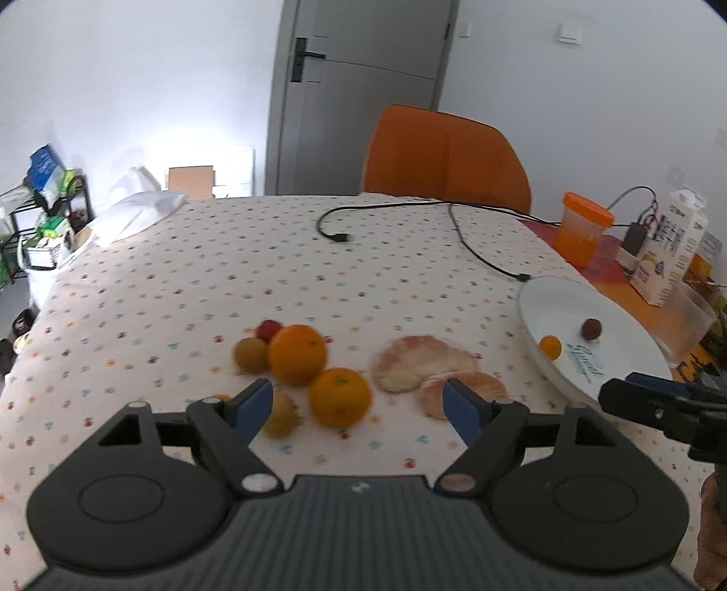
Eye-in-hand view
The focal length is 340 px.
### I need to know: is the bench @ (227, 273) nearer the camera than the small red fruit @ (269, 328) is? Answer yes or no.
no

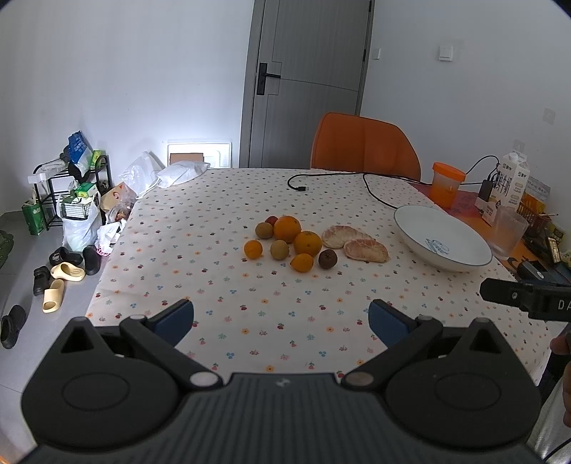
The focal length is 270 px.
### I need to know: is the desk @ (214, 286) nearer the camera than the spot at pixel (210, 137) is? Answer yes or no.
yes

